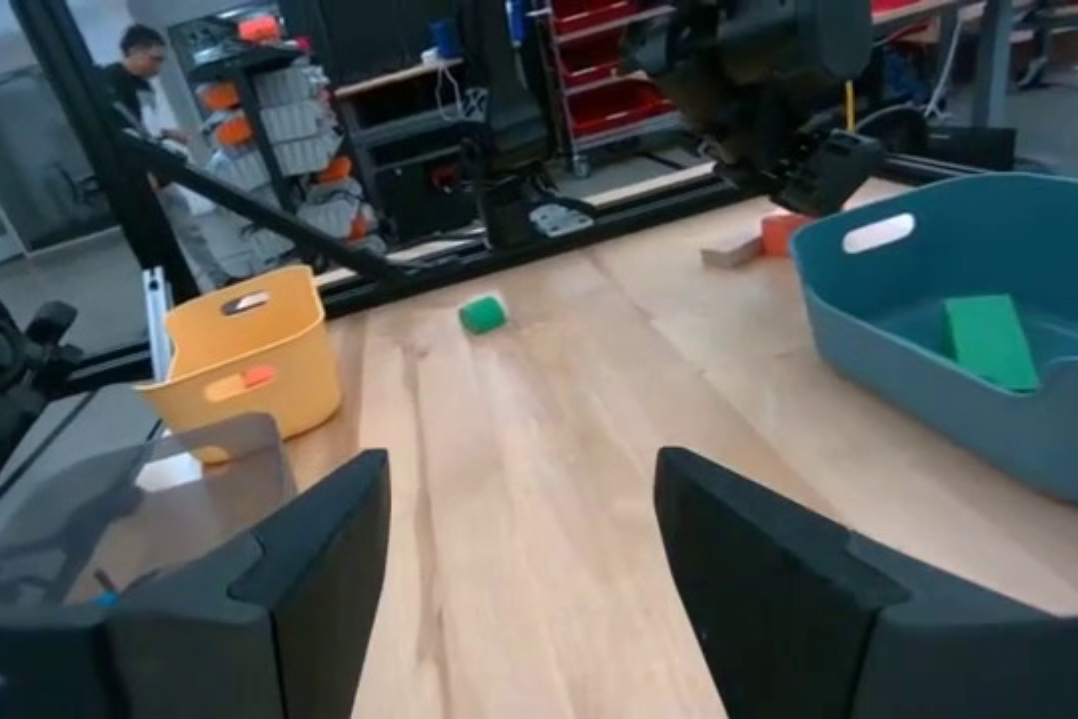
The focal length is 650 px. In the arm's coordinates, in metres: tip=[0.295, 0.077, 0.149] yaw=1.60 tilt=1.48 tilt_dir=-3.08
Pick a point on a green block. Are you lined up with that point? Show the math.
Green block: pixel (985, 328)
Spot straight below the gripper: below the image
Error right in the image ≈ 0.237 m
Error up in the image ≈ 0.226 m
Image right, in the arm's axes = (cos(yaw), sin(yaw)) = (cos(1.60), sin(1.60)) = (-0.029, 1.000)
Image up, in the arm's axes = (-sin(yaw), cos(yaw)) = (-1.000, -0.029)
Move = error right × image right + error up × image up = 0.237 × (-0.029, 1.000) + 0.226 × (-1.000, -0.029) = (-0.233, 0.230) m
Target = tip + move = (0.295, 0.077) + (-0.233, 0.230) = (0.062, 0.307) m
Distance to move = √((-0.233)² + 0.230²) = 0.327 m
Lined up (within 0.02 m)? 0.327 ≥ 0.02, so no
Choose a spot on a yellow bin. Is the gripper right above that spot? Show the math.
Yellow bin: pixel (252, 356)
Spot straight below the gripper: below the image
Error right in the image ≈ -0.181 m
Error up in the image ≈ 0.303 m
Image right, in the arm's axes = (cos(yaw), sin(yaw)) = (cos(1.60), sin(1.60)) = (-0.029, 1.000)
Image up, in the arm's axes = (-sin(yaw), cos(yaw)) = (-1.000, -0.029)
Move = error right × image right + error up × image up = -0.181 × (-0.029, 1.000) + 0.303 × (-1.000, -0.029) = (-0.298, -0.190) m
Target = tip + move = (0.295, 0.077) + (-0.298, -0.190) = (-0.003, -0.113) m
Distance to move = √((-0.298)² + (-0.190)²) = 0.353 m
Lined up (within 0.02 m)? 0.353 ≥ 0.02, so no
